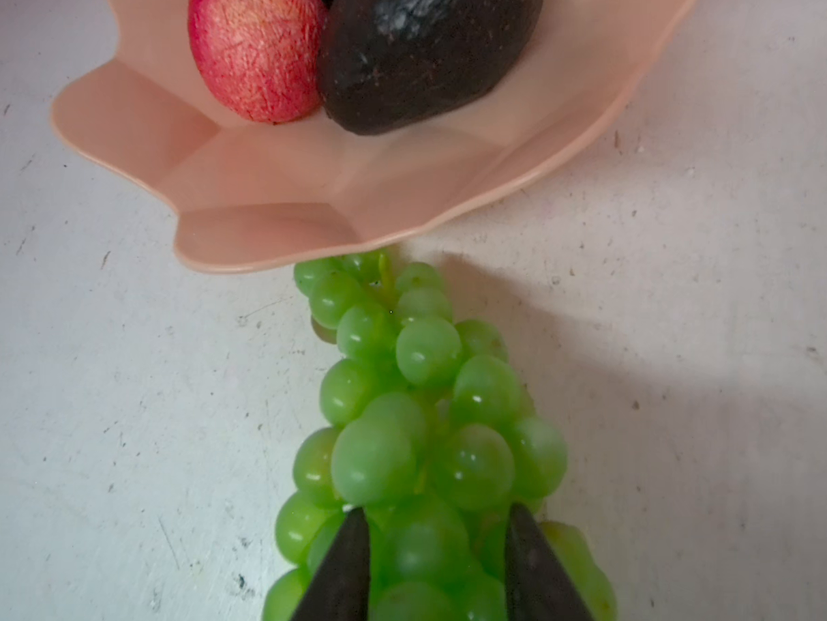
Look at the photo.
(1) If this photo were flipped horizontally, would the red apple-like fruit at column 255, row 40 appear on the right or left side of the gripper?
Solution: right
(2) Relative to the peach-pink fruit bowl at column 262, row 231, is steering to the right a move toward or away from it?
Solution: away from
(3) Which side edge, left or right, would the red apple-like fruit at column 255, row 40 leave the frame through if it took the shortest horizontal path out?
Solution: left
